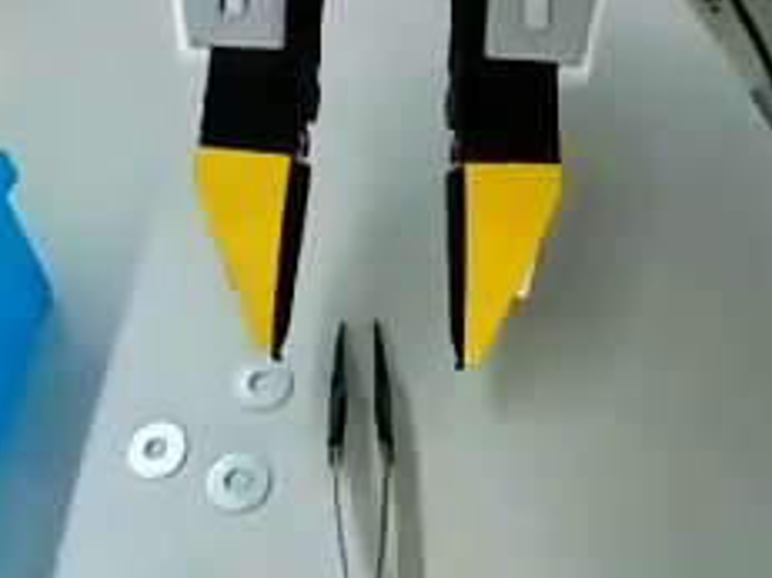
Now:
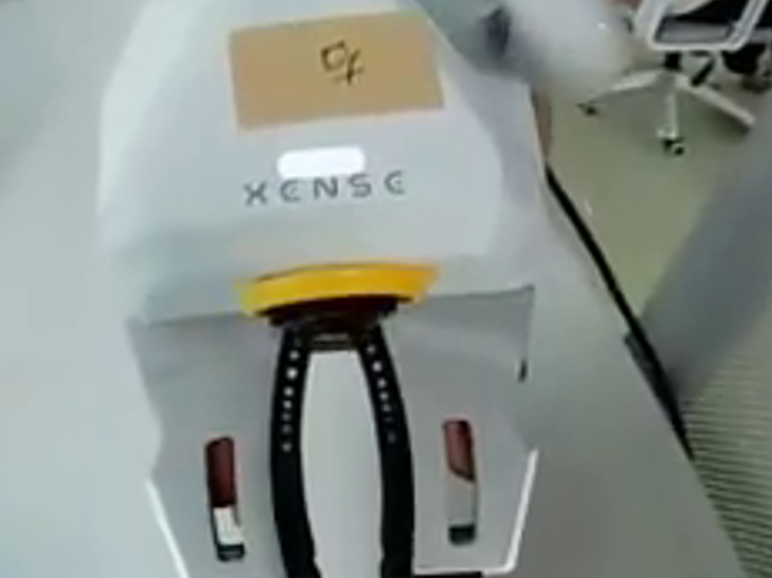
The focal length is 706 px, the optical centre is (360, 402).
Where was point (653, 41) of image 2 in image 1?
out of view
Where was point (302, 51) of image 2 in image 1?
out of view
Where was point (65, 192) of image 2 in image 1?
out of view
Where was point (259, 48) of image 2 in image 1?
out of view
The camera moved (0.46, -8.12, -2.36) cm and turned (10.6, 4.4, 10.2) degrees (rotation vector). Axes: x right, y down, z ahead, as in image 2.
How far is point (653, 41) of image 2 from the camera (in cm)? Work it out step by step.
Same point in image 1: out of view, so can't triangulate
Depth ≈ 163.7 cm
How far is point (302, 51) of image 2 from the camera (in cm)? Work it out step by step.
Same point in image 1: out of view, so can't triangulate
Depth ≈ 8.2 cm
